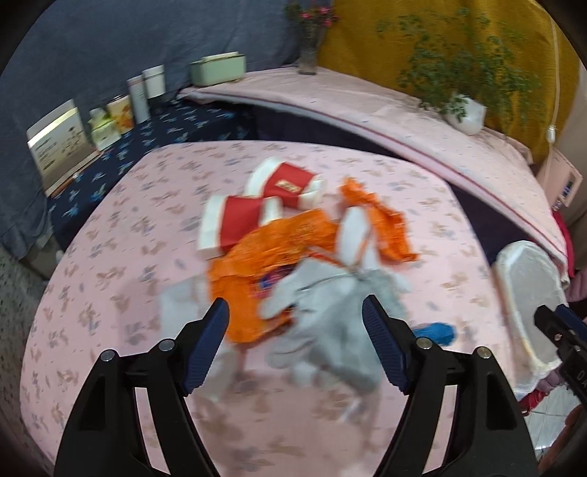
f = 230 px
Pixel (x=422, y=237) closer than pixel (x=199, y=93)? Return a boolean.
True
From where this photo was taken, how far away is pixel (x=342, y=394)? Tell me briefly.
Estimated at 6.1 inches.
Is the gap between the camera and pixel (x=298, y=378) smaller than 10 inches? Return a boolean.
True
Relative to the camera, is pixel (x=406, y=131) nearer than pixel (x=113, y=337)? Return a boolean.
False
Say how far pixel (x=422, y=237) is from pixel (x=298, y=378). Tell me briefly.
About 9.4 inches.
